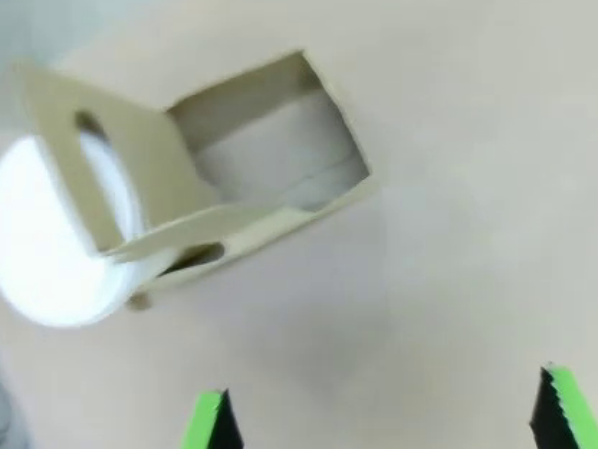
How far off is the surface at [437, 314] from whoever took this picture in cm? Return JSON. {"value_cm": 35.2}
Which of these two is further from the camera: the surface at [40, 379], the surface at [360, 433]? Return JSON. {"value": "surface at [40, 379]"}
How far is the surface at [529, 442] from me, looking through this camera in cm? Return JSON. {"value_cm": 33.5}
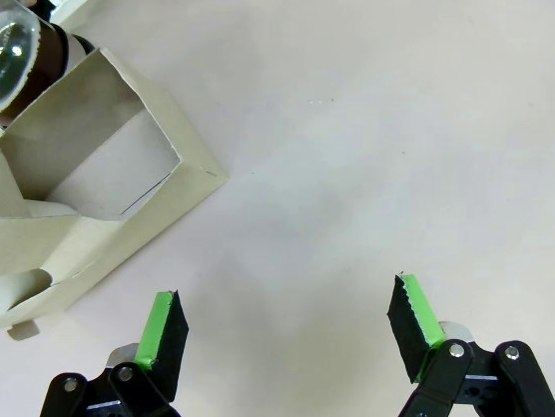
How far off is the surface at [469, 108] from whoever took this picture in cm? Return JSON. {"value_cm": 22.9}
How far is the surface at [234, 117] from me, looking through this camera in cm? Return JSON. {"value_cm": 24.7}
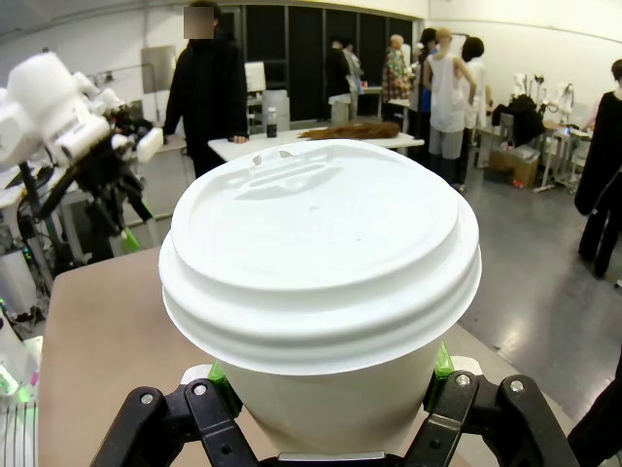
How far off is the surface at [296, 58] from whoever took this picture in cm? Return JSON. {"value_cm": 624.4}
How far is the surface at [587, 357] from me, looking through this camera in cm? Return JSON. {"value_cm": 152.7}
